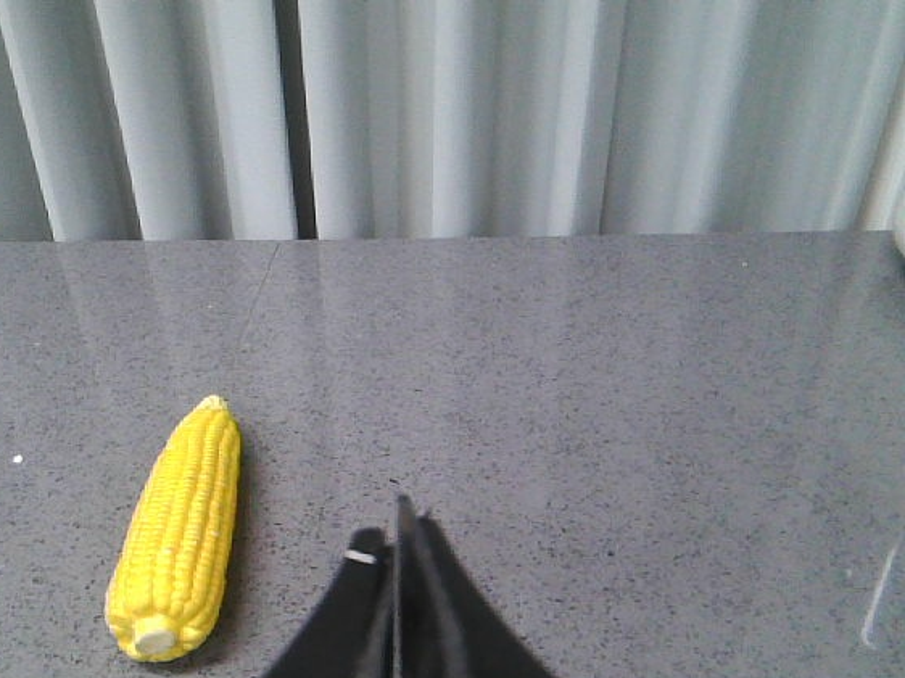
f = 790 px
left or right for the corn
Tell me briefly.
Looks like left.
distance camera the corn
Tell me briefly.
Its depth is about 341 millimeters.
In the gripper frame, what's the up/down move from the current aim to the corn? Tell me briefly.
I'd say 138 millimeters down.
